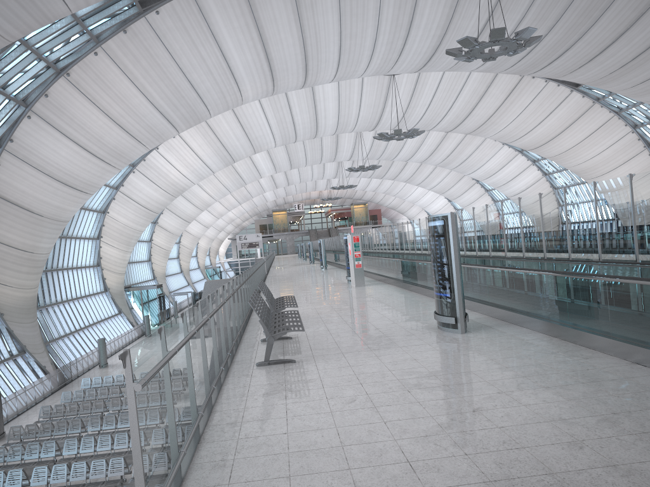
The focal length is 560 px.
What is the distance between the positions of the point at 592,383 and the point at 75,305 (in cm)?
4026

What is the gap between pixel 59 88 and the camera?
25.5m

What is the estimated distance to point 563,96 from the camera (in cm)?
4614

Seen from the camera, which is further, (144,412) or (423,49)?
(423,49)

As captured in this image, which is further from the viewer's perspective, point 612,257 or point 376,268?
point 376,268

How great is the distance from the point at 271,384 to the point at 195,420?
1513mm

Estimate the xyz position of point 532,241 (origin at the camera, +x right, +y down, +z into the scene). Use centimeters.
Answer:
(436, -3, 1183)

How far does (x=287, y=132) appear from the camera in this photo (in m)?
48.7

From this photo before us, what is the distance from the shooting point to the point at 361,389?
19.6 feet

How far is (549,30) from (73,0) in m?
24.4

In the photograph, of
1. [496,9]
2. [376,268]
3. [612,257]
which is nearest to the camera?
[612,257]

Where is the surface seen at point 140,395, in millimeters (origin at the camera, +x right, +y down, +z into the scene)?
(-1134, 935, 3463)

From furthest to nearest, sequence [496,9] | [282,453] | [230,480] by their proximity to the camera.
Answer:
[496,9] > [282,453] > [230,480]

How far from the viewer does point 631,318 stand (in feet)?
20.3

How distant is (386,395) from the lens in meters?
5.65

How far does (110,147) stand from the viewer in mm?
29782

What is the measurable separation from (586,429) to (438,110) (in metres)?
46.9

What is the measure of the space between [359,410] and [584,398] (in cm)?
200

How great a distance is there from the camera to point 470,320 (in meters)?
9.91

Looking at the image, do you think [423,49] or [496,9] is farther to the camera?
[423,49]

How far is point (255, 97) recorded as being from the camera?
112 ft

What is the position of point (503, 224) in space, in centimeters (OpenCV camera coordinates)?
(419, -45, 1320)

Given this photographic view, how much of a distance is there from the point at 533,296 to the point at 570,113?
44357mm
